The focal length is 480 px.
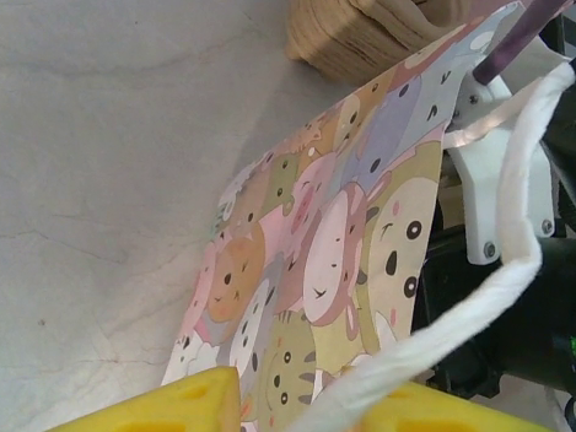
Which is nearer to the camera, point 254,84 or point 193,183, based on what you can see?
point 193,183

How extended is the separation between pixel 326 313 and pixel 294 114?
11.71 inches

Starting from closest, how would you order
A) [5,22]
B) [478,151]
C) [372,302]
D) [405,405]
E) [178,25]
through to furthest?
1. [405,405]
2. [372,302]
3. [478,151]
4. [5,22]
5. [178,25]

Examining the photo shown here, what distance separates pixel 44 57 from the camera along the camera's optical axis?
34.1 centimetres

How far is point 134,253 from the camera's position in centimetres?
34.8

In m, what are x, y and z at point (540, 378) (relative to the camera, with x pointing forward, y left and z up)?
(0.169, -0.089, -0.057)

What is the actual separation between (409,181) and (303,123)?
0.971 ft

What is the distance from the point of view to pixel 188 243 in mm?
369

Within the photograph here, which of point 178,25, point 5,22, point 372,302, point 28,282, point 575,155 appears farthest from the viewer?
point 178,25

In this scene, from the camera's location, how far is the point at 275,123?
1.400ft

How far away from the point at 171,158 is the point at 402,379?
324 mm

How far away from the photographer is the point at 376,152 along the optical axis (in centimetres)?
18.4

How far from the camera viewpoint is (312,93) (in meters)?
0.452

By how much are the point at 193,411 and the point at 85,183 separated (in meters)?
0.302

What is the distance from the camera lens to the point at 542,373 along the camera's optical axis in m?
0.167

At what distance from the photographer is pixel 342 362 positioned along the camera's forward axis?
0.151 meters

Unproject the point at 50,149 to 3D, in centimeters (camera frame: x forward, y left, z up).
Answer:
(33.2, 16.5, 4.7)

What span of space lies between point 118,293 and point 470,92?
0.268 metres

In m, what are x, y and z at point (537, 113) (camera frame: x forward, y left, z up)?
(0.109, -0.057, 0.023)

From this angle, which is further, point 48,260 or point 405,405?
point 48,260

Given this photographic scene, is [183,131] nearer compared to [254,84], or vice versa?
[183,131]

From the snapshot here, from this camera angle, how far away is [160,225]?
0.361 metres

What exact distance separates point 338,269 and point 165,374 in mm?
216
